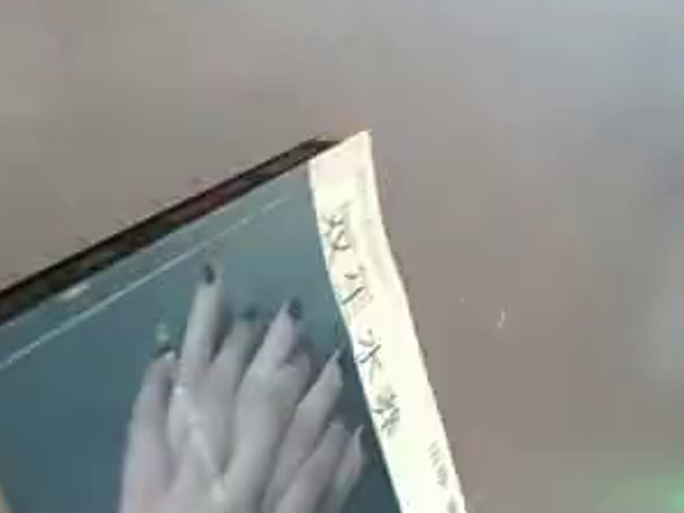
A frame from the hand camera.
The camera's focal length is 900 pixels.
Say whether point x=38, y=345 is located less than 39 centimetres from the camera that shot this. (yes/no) yes
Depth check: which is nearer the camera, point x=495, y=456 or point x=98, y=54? point x=98, y=54
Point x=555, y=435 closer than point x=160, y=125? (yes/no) no
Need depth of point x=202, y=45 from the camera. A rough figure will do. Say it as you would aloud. twenty-nine centimetres
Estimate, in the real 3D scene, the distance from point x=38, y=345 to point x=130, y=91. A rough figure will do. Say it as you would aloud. ten centimetres
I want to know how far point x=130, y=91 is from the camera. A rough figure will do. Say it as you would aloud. twenty-six centimetres
